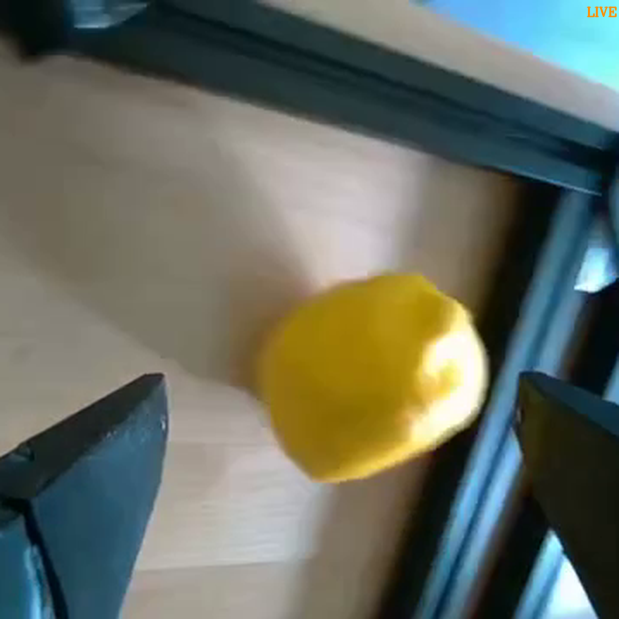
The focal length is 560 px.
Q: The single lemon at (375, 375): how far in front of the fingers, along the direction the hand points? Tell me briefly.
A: Around 0.019 m forward.
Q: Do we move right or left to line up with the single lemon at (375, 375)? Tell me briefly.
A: Right, as far as I can tell.
